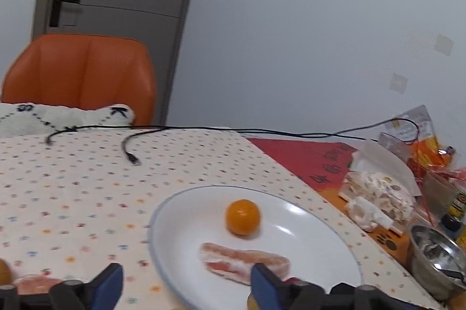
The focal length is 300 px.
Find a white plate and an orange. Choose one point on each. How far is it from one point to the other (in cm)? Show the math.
White plate: pixel (190, 218), depth ≈ 30.6 cm
Orange: pixel (242, 214), depth ≈ 31.1 cm
Offset across the image ≈ 5.4 cm
Depth offset = 31.1 − 30.6 = 0.5 cm
Distance = √(offset across the image² + depth offset²) = √(5.4² + 0.5²) = 5.4 cm
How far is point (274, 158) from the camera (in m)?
0.58
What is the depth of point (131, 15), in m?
1.45
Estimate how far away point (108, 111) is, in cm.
79.1
